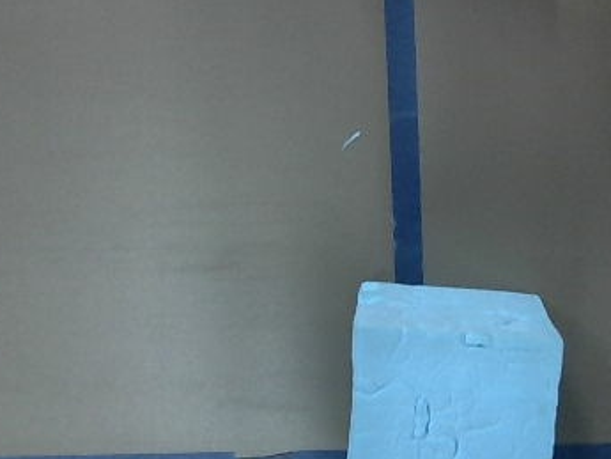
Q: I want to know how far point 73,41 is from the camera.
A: 28.6 cm from the camera.
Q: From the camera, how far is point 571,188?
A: 27.0 cm from the camera.
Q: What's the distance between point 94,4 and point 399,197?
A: That's roughly 12.1 cm.
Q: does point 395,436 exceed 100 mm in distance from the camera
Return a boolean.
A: True
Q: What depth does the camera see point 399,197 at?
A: Roughly 27.8 cm from the viewpoint.
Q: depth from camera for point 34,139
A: Maybe 29.3 cm.
